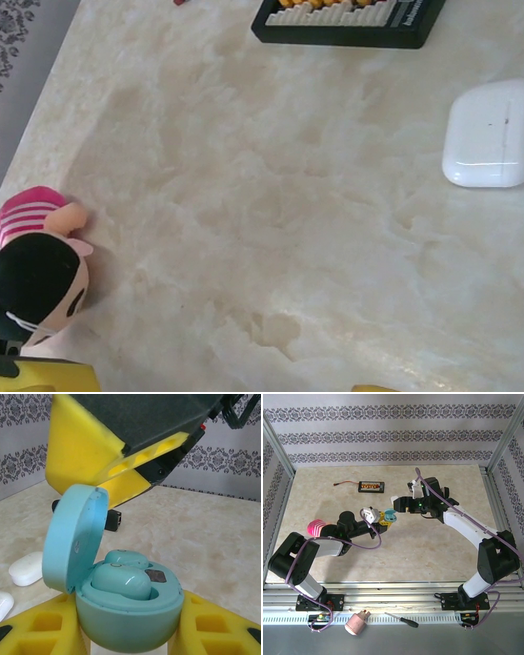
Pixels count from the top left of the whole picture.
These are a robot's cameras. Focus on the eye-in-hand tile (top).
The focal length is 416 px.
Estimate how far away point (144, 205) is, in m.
0.406
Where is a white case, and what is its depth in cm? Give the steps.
Position in the image: (491, 130)
Opposite edges: (490, 83), (490, 187)
Apparent size = 187 − 83 = 104 px
Actual size ≈ 5.8 cm
Distance = focal length × actual size / apparent size = 416 × 5.8 / 104 = 23.2 cm
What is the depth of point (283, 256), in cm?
29.8
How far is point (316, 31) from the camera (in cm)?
31.5
